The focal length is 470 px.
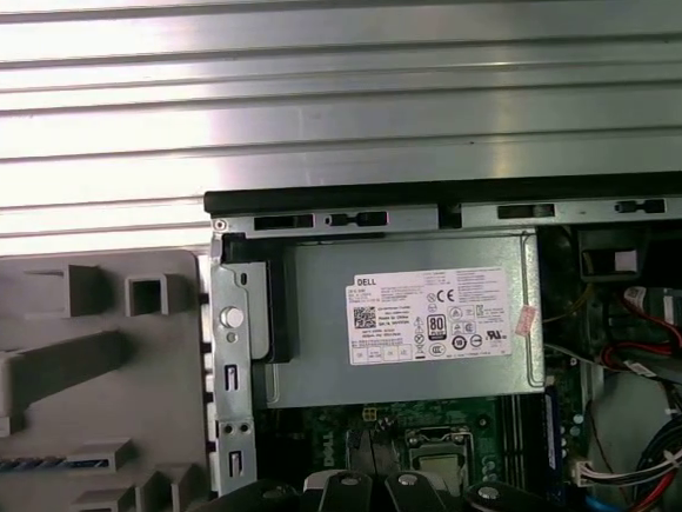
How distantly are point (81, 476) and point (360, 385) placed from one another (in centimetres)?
27.9

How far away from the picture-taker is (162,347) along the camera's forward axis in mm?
367

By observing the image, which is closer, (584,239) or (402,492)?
(402,492)

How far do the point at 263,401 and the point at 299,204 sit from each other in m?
0.093

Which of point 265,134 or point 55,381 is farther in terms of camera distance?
point 265,134

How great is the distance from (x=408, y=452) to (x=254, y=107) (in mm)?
299

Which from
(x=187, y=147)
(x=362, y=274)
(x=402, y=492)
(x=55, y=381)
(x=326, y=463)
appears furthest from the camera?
(x=187, y=147)

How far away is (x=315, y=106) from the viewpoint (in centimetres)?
38.4

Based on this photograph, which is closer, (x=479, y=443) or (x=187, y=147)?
(x=479, y=443)

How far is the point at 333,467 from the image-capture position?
348 mm

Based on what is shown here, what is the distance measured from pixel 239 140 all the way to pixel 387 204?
0.211m

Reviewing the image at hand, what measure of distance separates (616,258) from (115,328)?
1.145ft

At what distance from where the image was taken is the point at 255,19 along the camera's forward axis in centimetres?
38.7

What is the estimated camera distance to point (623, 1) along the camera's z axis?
395mm

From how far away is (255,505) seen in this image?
90mm

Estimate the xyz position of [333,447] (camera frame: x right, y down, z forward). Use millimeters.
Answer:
(-6, 147, 354)

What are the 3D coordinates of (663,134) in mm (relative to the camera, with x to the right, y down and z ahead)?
(271, -102, 389)

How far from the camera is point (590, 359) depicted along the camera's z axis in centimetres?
35.3

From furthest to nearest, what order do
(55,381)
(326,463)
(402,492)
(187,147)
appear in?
1. (187,147)
2. (326,463)
3. (55,381)
4. (402,492)

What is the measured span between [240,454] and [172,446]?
0.636 feet

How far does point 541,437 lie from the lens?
34.9 cm

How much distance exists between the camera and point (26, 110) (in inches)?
14.97

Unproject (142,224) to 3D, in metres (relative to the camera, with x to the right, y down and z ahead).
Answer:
(-0.161, -0.026, 0.377)
